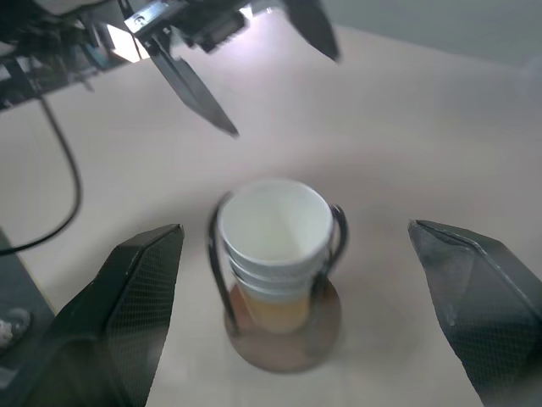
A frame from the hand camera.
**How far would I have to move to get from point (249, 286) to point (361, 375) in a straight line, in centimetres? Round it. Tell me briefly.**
13 cm

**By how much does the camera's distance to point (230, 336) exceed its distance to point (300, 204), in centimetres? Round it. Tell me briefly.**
Roughly 9 cm.

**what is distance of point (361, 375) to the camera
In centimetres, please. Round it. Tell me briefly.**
26 cm or so.

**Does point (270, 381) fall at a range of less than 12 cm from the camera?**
no

